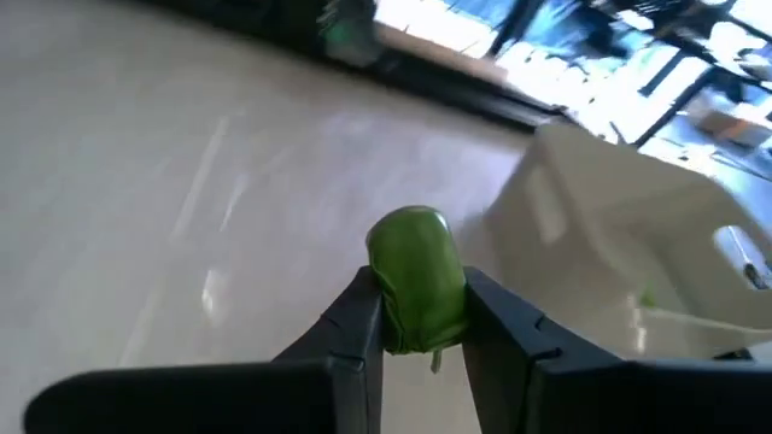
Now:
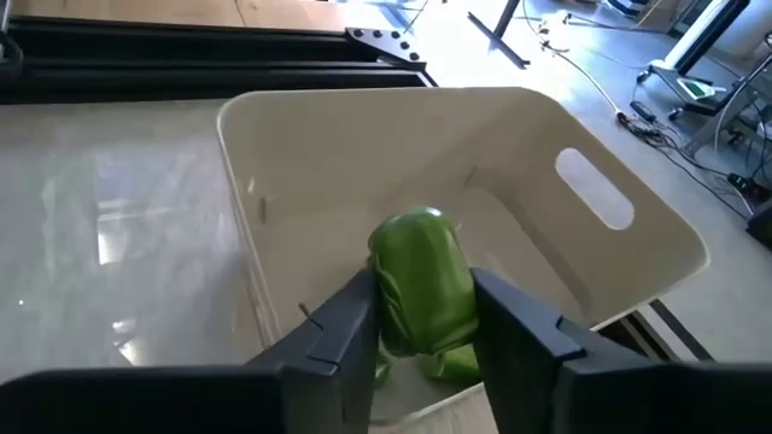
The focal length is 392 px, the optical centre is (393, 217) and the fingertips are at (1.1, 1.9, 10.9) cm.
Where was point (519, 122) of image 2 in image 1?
[689, 199]
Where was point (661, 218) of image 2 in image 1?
out of view
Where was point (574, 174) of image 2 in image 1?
[728, 247]
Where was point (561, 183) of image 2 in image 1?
[713, 251]
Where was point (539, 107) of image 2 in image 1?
[713, 192]
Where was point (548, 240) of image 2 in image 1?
[687, 291]
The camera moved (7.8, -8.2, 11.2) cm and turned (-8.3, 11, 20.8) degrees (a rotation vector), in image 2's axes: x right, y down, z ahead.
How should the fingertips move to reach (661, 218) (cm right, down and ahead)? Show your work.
Same point in image 1: out of view, so can't triangulate
Estimated depth ≈ 19.3 cm
Right of the camera ≈ 13.4 cm
Down from the camera ≈ 0.1 cm
Offset = (right, down, depth) − fingertips = (13.4, 0.1, 19.3) − (1.1, 1.9, 10.9) = (12.3, -1.8, 8.4) cm
Between the fingers? no
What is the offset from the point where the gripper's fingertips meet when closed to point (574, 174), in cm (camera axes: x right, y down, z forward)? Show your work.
Same point in image 1: (728, 247)
Lens distortion: small
With the camera's turn undone = (728, 247) rotated by (8.3, -11, -20.8) degrees = (602, 96)
Parallax in y = 96 − 174 = -78 px
Pixels from centre = 96 − 217 = -121 px
Depth = (focal length × move down − pixels from centre × move ahead) ÷ parallax = (392 × (-8.2) − (-121) × 11.2) ÷ (-78) = (-3214.4 − (-1355.2)) ÷ (-78) = -1859.2 ÷ (-78) = 23.8 cm
Right of the camera = (x − centre x) × depth ÷ focal length = (574 − 393) × 23.8 ÷ 392 = 11.0 cm
Down from the camera = (y − centre y) × depth ÷ focal length = (174 − 217) × 23.8 ÷ 392 = -2.6 cm
Offset = (right, down, depth) − fingertips = (11.0, -2.6, 23.8) − (1.1, 1.9, 10.9) = (9.9, -4.5, 12.9) cm
Between the fingers? no
